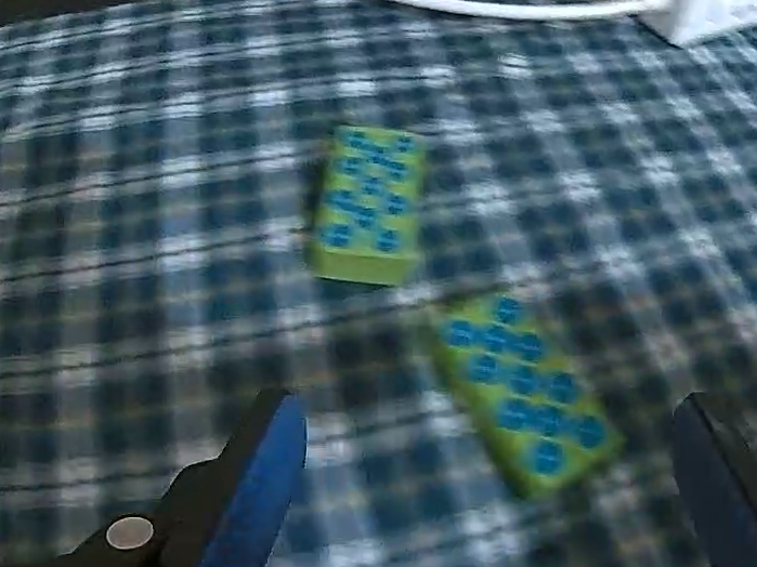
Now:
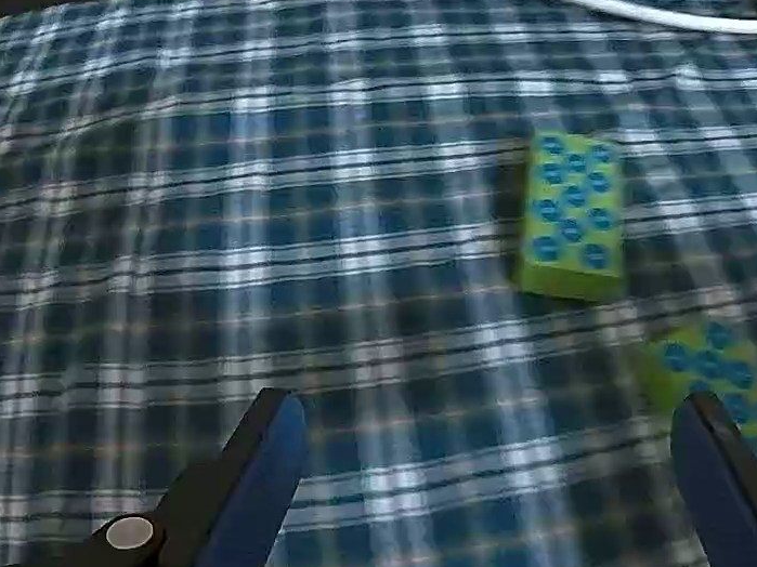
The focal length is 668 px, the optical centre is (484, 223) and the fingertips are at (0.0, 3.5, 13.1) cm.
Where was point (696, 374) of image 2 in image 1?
[481, 349]
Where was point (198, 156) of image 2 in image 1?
[49, 173]
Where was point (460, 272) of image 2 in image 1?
[267, 263]
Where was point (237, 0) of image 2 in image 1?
[96, 27]
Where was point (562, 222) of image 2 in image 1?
[357, 210]
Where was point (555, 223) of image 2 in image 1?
[350, 211]
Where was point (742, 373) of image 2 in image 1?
[530, 347]
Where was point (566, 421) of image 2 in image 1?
[357, 398]
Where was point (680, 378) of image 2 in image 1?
[464, 353]
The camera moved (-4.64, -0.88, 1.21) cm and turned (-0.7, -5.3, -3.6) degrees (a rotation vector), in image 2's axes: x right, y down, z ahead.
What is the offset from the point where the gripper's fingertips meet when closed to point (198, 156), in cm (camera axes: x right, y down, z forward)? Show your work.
Match in image 1: (49, 173)
Lens distortion: too large to triangulate
Depth ~ 23.1 cm
Right of the camera ~ -10.6 cm
Down from the camera ~ -2.5 cm
Offset = (right, down, depth) - fingertips = (-10.6, -2.5, 23.1) - (0.0, 3.5, 13.1) = (-10.6, -6.0, 10.0) cm
If I closed now, would that point be between the fingertips? no
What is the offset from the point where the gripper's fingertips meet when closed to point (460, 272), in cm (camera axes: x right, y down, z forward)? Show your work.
Match in image 1: (267, 263)
Lens distortion: too large to triangulate
Depth ~ 21.3 cm
Right of the camera = (x - centre x) * depth / focal length = (460 - 484) * 21.3 / 668 = -0.8 cm
Down from the camera = (y - centre y) * depth / focal length = (272 - 223) * 21.3 / 668 = 1.6 cm
Offset = (right, down, depth) - fingertips = (-0.8, 1.6, 21.3) - (0.0, 3.5, 13.1) = (-0.8, -1.9, 8.2) cm
If I closed now, would that point be between the fingertips? no
